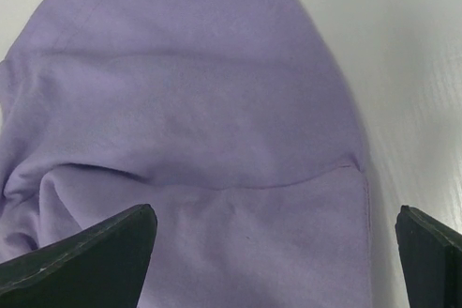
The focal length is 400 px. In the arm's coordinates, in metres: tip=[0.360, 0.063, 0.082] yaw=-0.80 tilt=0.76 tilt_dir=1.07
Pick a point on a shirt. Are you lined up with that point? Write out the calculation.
Shirt: at (175, 114)
Going straight down, the gripper lands at: (311, 182)
Gap right in the picture ≈ -0.076 m
Gap up in the picture ≈ 0.036 m
Picture right, in the arm's axes = (cos(yaw), sin(yaw)) = (cos(-0.80), sin(-0.80)) = (0.697, -0.717)
Picture up, in the arm's axes = (-sin(yaw), cos(yaw)) = (0.717, 0.697)
Move = gap right * picture right + gap up * picture up = -0.076 * (0.697, -0.717) + 0.036 * (0.717, 0.697) = (-0.027, 0.080) m
New position = tip + move = (0.360, 0.063) + (-0.027, 0.080) = (0.333, 0.143) m
Distance to move = sqrt((-0.027)^2 + 0.080^2) = 0.084 m
Lined up (within 0.02 m)? 0.084 >= 0.02, so no
